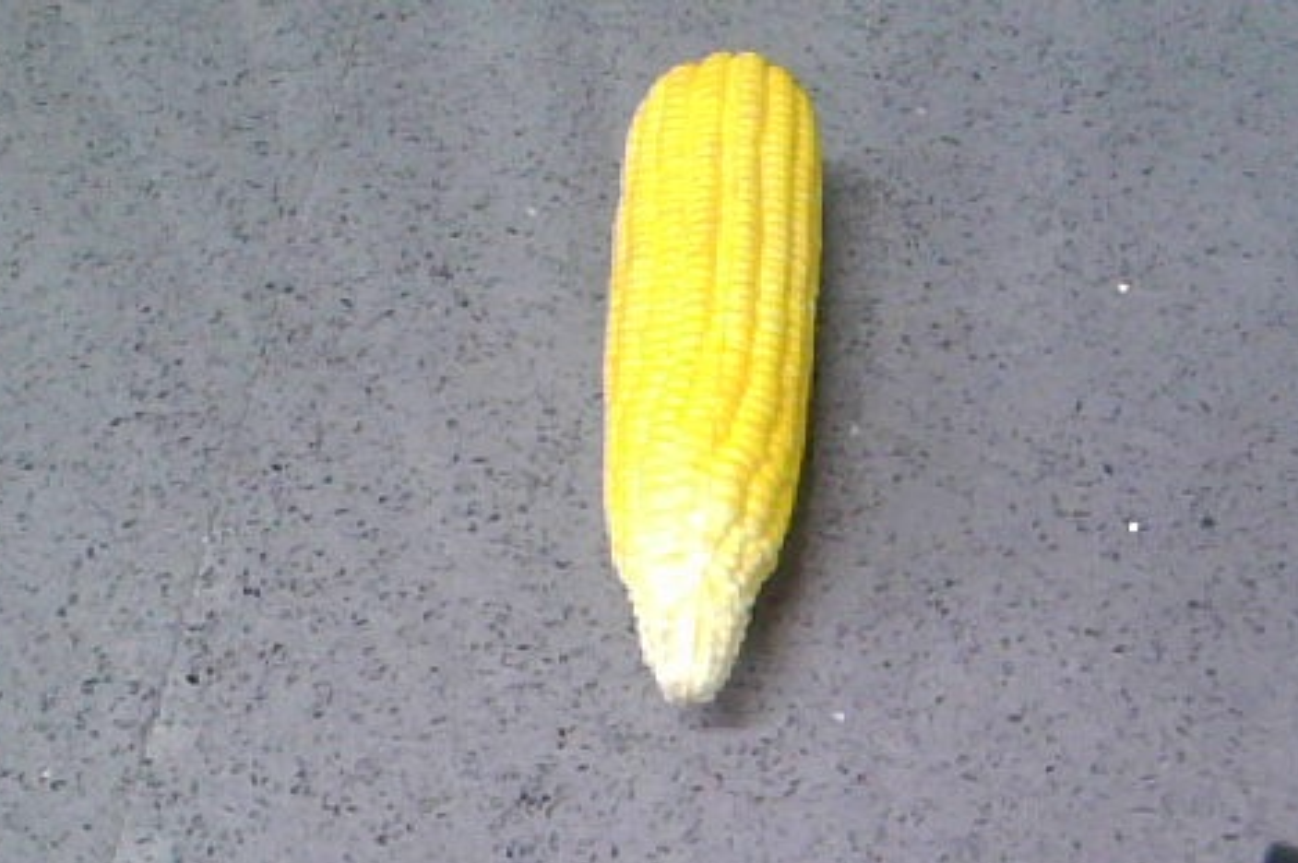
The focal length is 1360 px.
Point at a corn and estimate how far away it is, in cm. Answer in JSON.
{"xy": [723, 178], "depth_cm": 32.6}
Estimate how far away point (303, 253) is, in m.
0.379
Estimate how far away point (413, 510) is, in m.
0.329
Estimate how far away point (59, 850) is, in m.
0.281
